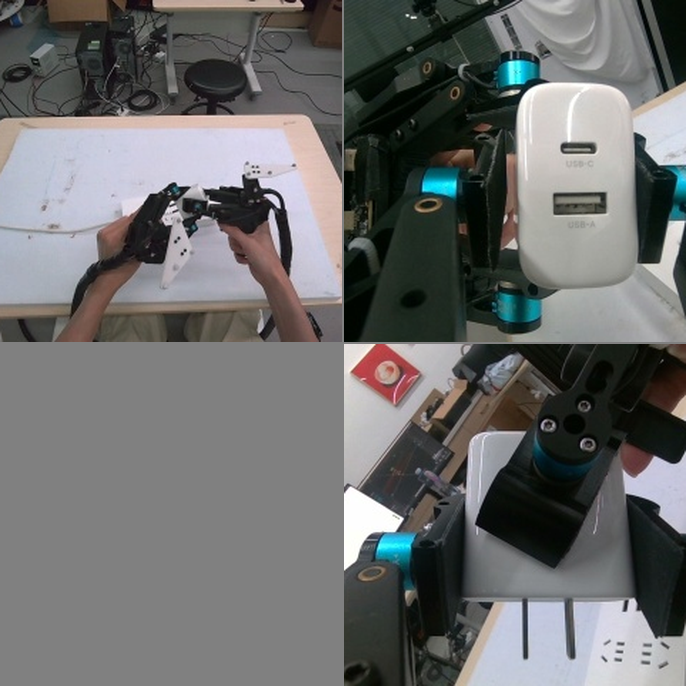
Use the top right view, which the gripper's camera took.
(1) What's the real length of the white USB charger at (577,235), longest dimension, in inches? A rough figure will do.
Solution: approximately 2 inches
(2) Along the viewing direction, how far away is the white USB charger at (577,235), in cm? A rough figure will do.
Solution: approximately 8 centimetres
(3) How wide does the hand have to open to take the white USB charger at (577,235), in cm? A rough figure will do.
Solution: approximately 3 centimetres
